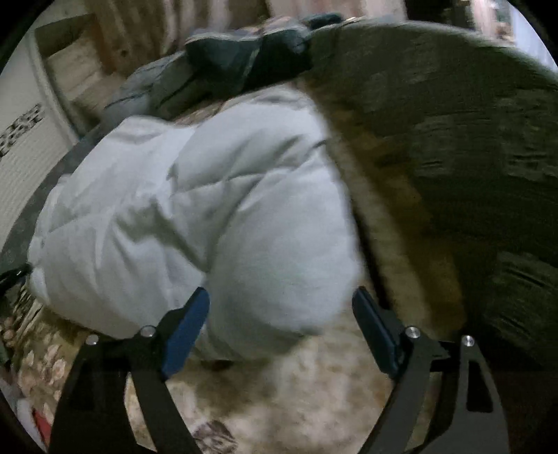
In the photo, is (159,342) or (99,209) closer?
(159,342)

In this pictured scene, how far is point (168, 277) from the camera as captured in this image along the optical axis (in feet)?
0.435

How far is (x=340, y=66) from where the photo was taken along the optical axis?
1.307 ft

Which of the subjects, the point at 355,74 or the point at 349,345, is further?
the point at 355,74

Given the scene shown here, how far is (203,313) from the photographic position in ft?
0.325

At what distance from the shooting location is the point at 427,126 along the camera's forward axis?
0.565ft

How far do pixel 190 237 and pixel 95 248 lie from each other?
92 mm

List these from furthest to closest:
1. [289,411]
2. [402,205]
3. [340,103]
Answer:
1. [340,103]
2. [402,205]
3. [289,411]

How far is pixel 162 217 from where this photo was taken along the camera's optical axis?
0.442 ft

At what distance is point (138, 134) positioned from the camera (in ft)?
0.679

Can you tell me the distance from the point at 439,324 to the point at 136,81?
1592 millimetres

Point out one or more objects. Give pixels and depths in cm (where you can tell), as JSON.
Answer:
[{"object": "dark green flowered blanket", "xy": [453, 147], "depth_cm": 13.8}, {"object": "white wall panel", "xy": [24, 168]}]

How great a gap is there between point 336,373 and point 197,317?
0.402 ft

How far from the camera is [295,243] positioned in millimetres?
120

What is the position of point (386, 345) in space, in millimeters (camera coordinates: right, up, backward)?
(41, -44, -66)

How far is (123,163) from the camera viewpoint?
170mm

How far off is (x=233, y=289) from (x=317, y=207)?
72 millimetres

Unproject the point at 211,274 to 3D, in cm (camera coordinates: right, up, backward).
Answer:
(-4.5, -3.0, -13.5)
